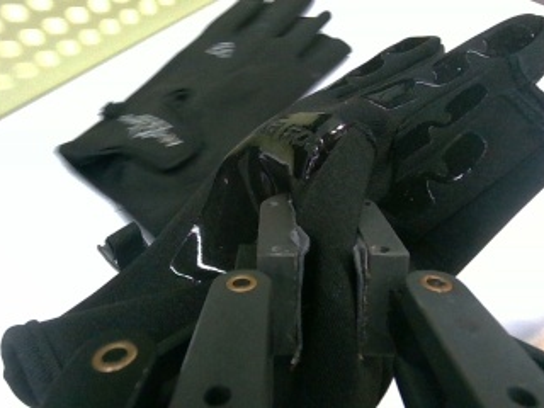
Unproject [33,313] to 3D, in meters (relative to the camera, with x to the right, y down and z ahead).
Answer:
(-0.114, 0.052, 0.178)

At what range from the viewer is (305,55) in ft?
0.777

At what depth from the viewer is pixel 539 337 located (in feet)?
0.498

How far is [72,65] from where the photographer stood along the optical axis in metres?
0.249

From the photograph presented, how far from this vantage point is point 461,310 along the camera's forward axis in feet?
0.200

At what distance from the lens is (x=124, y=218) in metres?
0.199

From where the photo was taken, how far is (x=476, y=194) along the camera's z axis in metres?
0.131

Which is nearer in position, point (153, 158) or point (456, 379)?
point (456, 379)

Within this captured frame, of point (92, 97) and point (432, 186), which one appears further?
point (92, 97)

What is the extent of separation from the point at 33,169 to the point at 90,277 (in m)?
0.085

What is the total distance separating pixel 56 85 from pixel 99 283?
0.151 m

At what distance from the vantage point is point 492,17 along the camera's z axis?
257 mm

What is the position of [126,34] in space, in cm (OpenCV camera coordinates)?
(-10.1, -11.8, 25.9)

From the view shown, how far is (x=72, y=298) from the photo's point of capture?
180 millimetres

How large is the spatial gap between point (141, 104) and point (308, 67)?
105 millimetres

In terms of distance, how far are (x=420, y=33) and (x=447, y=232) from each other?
0.185 m

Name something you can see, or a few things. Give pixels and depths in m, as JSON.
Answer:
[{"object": "padded black glove", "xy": [400, 136], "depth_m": 0.119}]
